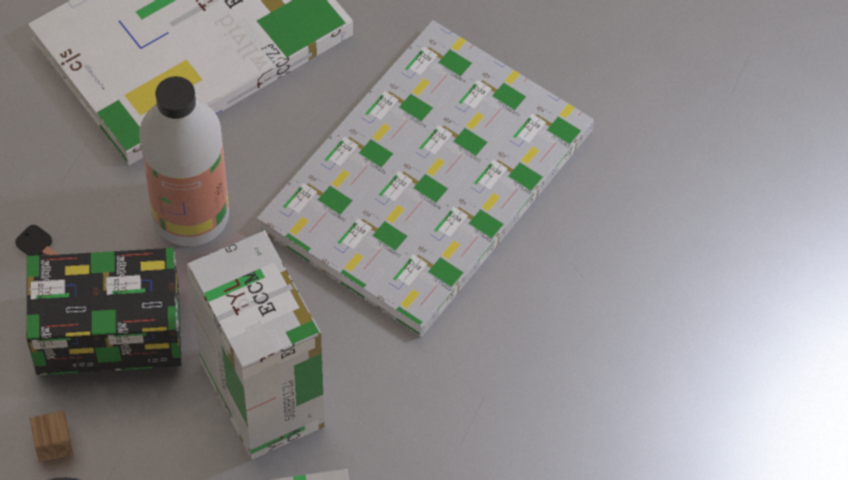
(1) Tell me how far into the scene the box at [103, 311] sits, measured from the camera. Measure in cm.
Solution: 187 cm
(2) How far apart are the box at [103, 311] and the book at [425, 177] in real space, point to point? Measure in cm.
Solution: 29 cm
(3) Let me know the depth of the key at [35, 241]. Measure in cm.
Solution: 197 cm
